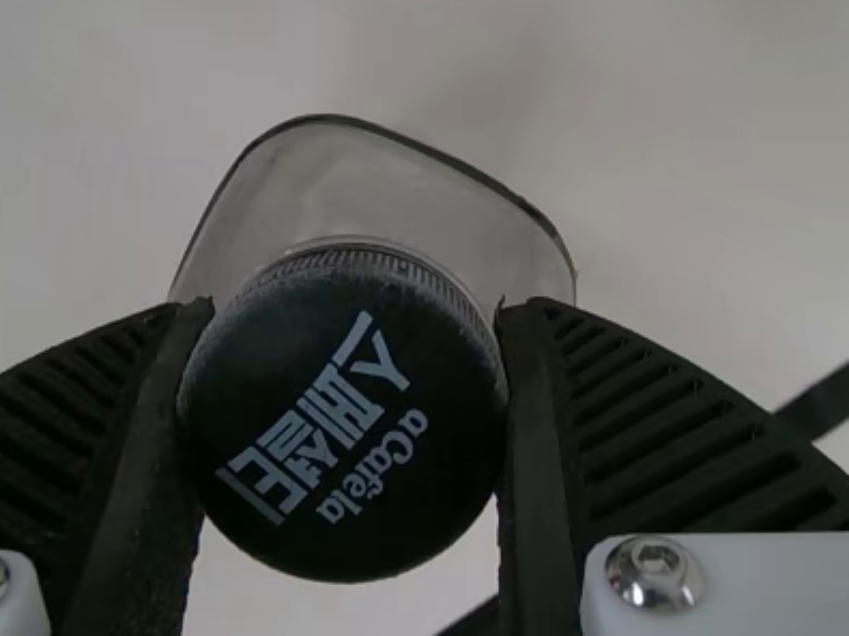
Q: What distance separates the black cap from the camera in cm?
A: 9.6
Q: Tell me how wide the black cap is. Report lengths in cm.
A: 3.7
